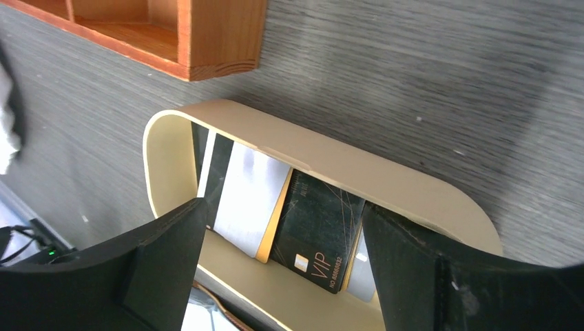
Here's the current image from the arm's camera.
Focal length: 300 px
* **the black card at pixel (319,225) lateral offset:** right by 2.0 centimeters
